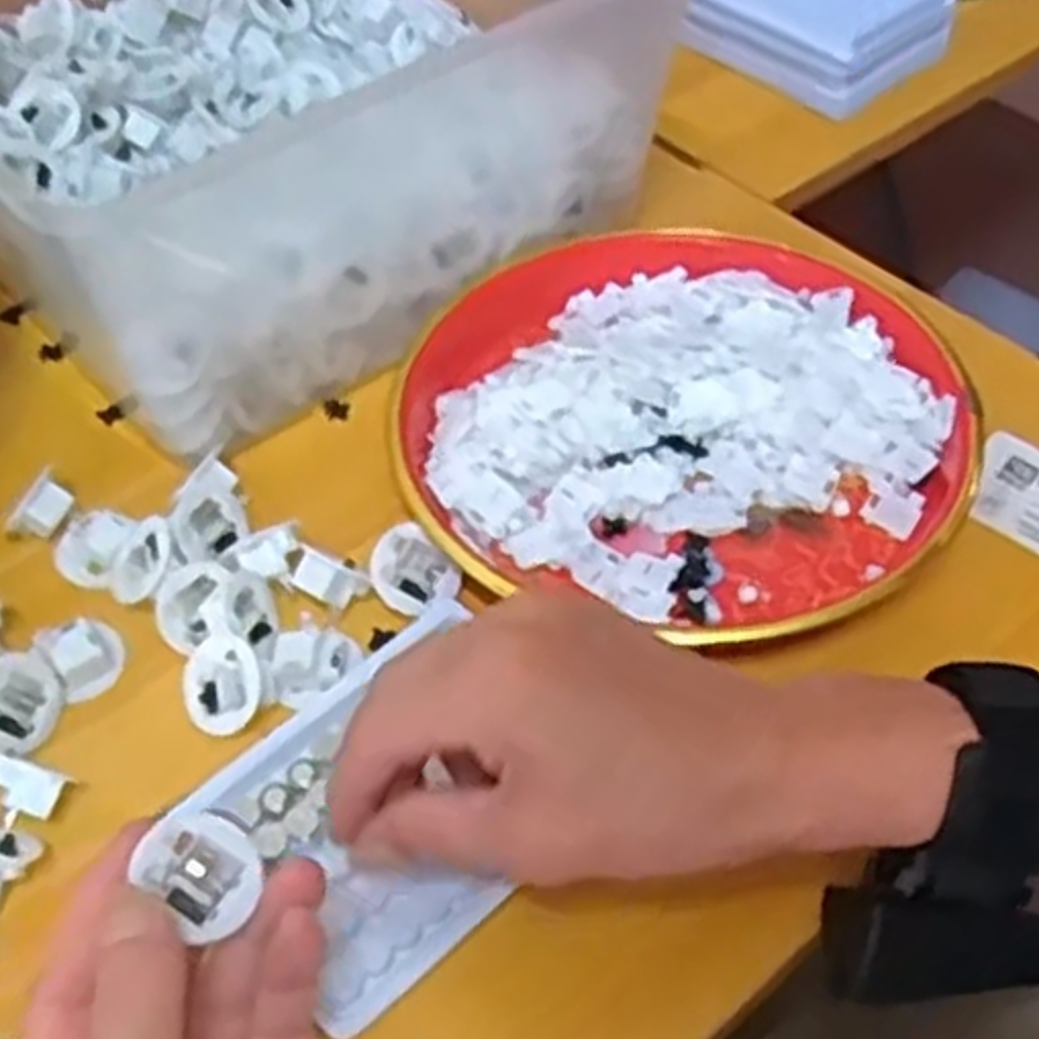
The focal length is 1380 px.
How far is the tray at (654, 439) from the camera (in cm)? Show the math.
Edges: (393, 431), (981, 431)
Actual size ≈ 23.8 cm
Size in pixels = 981 - 393 = 588 px
Distance = focal length * actual size / size in pixels = 1380 * 23.8 / 588 = 55.9 cm
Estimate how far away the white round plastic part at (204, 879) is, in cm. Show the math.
Edges: (155, 823), (248, 923)
Actual size ≈ 3.5 cm
Size in pixels = sqrt((248 - 155)^2 + (923 - 823)^2) = 137 px
Distance = focal length * actual size / size in pixels = 1380 * 3.5 / 137 = 35.3 cm
